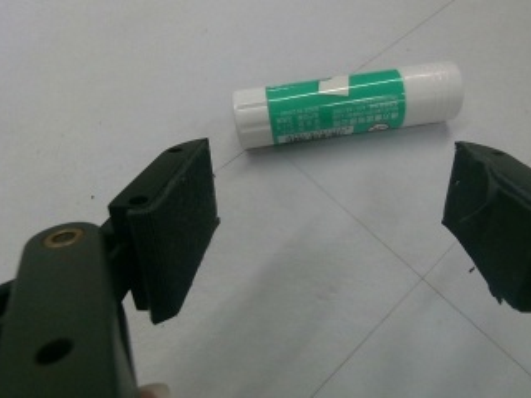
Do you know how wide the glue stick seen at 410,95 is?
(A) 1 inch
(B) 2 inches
(A) 1 inch
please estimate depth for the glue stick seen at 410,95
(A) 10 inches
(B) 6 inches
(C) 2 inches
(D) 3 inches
(B) 6 inches
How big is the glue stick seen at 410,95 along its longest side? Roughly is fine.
4 inches
